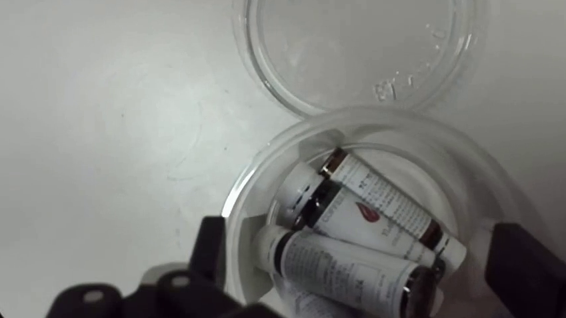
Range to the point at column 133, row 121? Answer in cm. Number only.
27.5
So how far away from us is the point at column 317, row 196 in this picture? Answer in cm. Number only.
21.8
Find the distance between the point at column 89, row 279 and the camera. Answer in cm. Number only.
27.6
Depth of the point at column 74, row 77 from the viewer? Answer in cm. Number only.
28.1
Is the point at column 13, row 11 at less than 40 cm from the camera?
Yes
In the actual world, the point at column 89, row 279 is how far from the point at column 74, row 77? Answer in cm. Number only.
11.7
